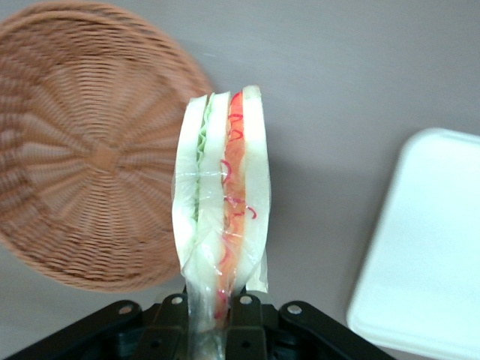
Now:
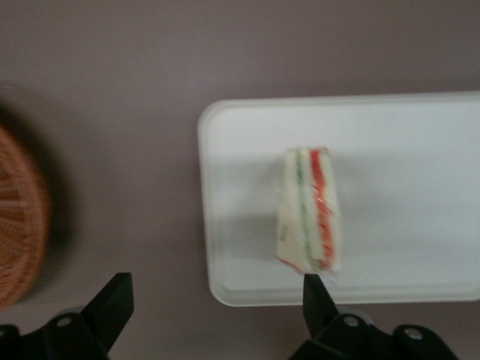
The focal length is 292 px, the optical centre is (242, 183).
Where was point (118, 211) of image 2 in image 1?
[279, 213]
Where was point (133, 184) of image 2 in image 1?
[305, 190]
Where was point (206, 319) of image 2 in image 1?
hidden
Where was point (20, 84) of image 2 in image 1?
[227, 56]
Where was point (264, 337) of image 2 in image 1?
out of view
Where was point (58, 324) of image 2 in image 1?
on the gripper
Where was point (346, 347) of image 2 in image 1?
on the gripper
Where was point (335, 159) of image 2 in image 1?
out of view
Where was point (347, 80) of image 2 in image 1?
out of view
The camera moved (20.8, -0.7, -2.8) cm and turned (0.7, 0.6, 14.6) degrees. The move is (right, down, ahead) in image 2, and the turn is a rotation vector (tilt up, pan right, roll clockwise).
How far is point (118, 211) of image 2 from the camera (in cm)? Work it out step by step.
Same point in image 1: (279, 213)
Lens distortion: small
Without the rotation = (279, 213) rotated by (-0.7, -0.6, -14.6) degrees = (283, 207)
Disparity in x = 283 − 118 = 165 px
Pixels from centre = 283 − 242 = 41 px
Depth = (focal length × move right − pixels from centre × move ahead) ÷ disparity = (292 × 20.8 − 41 × (-2.8)) ÷ 165 = (6073.6 − (-114.8)) ÷ 165 = 6188.4 ÷ 165 = 37.5 cm
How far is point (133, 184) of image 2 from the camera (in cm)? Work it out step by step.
Same point in image 1: (305, 190)
Lens distortion: small
Without the rotation = (305, 190) rotated by (-0.7, -0.6, -14.6) degrees = (302, 178)
Disparity in x = 302 − 133 = 169 px
Pixels from centre = 302 − 242 = 60 px
Depth = (focal length × move right − pixels from centre × move ahead) ÷ disparity = (292 × 20.8 − 60 × (-2.8)) ÷ 169 = (6073.6 − (-168)) ÷ 169 = 6241.6 ÷ 169 = 36.9 cm
